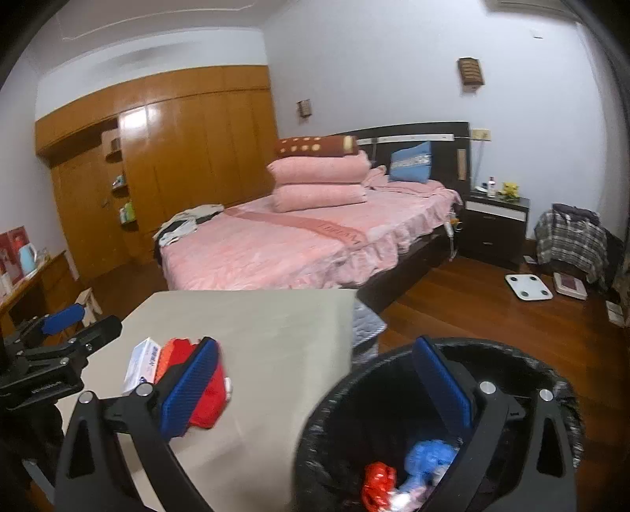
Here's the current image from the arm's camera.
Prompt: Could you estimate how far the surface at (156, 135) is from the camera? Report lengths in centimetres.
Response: Looking through the camera, the surface at (156, 135) is about 223.5 centimetres away.

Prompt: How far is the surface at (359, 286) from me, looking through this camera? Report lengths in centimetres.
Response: The surface at (359, 286) sits 98.8 centimetres from the camera.

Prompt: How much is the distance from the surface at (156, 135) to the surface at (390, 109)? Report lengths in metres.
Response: The distance separating the surface at (156, 135) and the surface at (390, 109) is roughly 2.778 metres.

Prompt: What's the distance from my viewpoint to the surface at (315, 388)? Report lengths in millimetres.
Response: The surface at (315, 388) has a depth from the camera of 296 millimetres.

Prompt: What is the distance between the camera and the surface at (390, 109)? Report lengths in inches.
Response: The surface at (390, 109) sits 74.1 inches from the camera.

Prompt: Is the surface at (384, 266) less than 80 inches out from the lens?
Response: Yep

